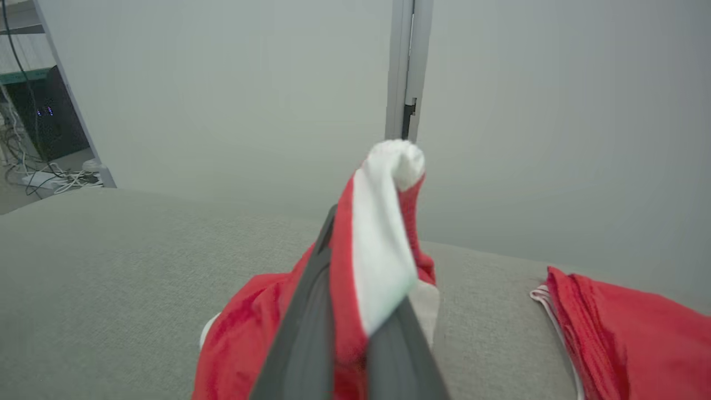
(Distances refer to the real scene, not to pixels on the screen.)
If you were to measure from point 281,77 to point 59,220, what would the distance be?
467 mm

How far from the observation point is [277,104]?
63.5cm

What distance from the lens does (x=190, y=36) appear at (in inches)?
24.45

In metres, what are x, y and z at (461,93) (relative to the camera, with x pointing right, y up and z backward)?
(0.202, 0.194, -0.512)

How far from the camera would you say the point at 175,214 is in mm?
425

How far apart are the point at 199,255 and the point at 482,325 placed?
0.318 meters

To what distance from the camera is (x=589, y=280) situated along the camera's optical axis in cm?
25.8

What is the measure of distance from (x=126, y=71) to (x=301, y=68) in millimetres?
537

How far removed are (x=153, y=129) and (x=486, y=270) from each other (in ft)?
3.049

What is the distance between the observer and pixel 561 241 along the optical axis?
58.2 centimetres

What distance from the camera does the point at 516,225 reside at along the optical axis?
0.599 meters

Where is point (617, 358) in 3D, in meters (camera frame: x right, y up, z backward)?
(0.189, -0.117, -0.185)

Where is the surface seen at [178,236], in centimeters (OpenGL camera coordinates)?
(-23.9, -5.4, -36.6)

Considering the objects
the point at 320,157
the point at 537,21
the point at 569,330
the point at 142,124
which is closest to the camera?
the point at 569,330

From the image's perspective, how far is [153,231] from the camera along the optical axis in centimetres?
37.5

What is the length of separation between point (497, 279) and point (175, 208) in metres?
0.487

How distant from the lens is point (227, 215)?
0.428 m

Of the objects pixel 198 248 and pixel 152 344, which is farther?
pixel 198 248

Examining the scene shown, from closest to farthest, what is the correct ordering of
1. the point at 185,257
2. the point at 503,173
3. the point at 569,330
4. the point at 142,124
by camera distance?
the point at 569,330, the point at 185,257, the point at 503,173, the point at 142,124

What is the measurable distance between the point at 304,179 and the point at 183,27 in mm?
445

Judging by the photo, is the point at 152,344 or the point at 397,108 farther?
the point at 397,108

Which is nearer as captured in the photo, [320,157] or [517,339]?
[517,339]

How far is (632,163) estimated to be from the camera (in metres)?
0.474
